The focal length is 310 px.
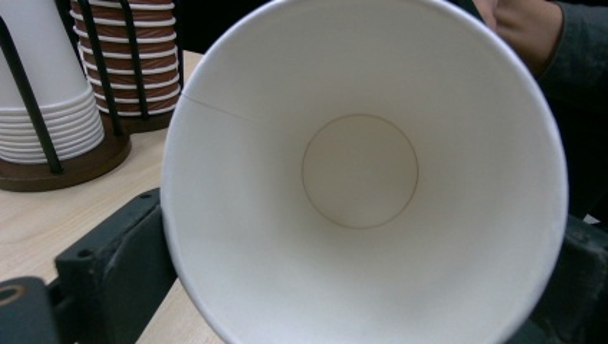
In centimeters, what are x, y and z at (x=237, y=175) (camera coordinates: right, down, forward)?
(-1.9, 0.1, 8.7)

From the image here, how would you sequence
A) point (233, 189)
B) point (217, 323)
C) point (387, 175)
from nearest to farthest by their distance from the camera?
point (217, 323), point (233, 189), point (387, 175)

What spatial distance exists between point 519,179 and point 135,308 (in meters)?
0.08

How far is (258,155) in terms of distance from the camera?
0.09 meters

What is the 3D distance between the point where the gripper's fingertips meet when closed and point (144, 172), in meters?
0.21

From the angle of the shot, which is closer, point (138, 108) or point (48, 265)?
point (48, 265)

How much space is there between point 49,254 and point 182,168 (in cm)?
17.7

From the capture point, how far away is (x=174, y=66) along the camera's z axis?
32.1cm

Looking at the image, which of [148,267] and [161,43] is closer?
[148,267]

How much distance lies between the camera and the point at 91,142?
256mm

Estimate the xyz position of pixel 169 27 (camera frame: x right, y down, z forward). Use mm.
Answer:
(-129, -139, 298)

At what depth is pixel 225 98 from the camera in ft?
0.25

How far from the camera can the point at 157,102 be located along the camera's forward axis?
314 mm

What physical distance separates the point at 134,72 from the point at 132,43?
2.6cm

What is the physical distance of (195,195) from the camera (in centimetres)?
7.5

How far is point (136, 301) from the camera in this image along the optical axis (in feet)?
0.21

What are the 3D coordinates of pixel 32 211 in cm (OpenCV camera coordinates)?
(-18.7, 2.7, 21.2)

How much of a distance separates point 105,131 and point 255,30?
0.904ft

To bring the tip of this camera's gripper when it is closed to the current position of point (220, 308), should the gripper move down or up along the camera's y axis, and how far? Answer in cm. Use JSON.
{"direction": "down", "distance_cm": 2.2}

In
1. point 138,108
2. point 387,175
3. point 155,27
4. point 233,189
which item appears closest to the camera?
point 233,189

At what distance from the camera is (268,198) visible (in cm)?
9.8

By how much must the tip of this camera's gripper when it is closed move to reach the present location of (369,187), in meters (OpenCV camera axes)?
(0.015, -0.002, 0.003)

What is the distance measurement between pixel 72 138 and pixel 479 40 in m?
0.28

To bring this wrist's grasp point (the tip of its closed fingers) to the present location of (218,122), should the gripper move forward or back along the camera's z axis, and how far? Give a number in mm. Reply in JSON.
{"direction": "back", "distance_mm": 35}

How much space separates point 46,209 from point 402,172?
0.786 feet

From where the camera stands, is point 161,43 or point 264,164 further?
point 161,43

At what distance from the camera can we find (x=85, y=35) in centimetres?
26.9
